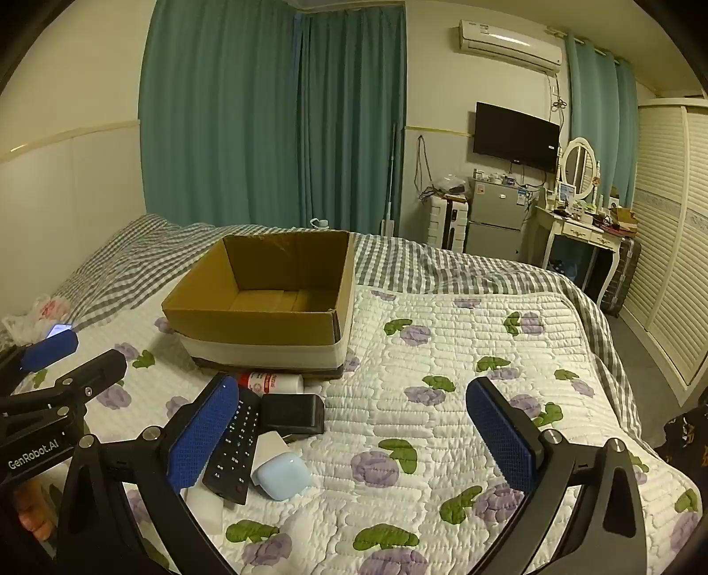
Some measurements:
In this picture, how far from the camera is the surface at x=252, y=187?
166.0 cm from the camera.
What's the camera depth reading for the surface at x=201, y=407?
Looks like 7.3 cm.
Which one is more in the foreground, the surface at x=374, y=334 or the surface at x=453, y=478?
The closer one is the surface at x=453, y=478.
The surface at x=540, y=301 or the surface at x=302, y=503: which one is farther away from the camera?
The surface at x=540, y=301 sits farther back.
